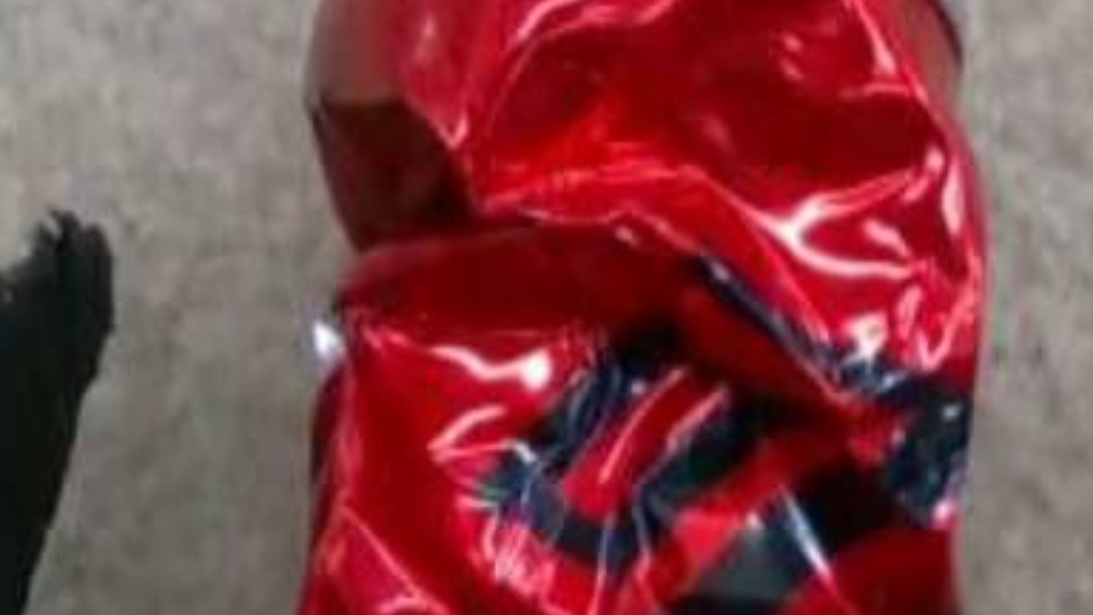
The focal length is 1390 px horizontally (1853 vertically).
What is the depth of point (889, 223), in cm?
10.0
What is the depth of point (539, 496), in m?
0.093
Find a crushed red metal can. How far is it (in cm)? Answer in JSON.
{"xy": [619, 511], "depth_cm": 9.4}
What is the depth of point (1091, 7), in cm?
16.5
